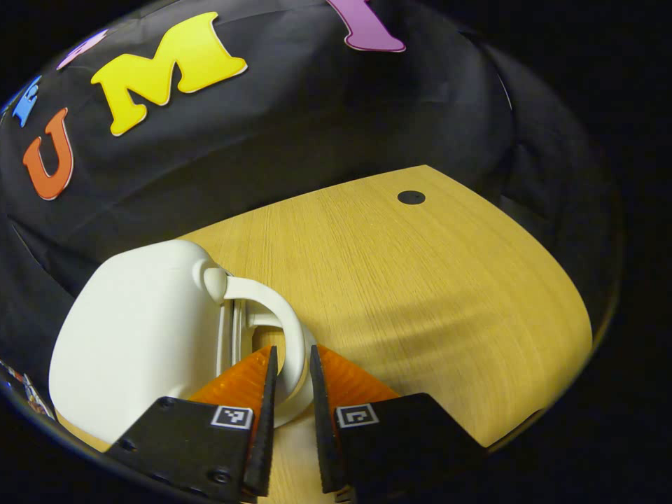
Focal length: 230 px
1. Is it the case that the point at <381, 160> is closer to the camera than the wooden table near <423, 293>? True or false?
false
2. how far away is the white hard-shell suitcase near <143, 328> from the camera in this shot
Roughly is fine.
10 cm
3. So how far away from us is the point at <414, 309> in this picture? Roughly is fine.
23 cm
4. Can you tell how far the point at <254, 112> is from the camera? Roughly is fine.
31 cm
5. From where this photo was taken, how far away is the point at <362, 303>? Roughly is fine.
25 cm
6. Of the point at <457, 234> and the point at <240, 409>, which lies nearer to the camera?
the point at <240, 409>
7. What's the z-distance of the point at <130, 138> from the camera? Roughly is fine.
25 cm
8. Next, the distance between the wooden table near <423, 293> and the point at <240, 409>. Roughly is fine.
23 cm
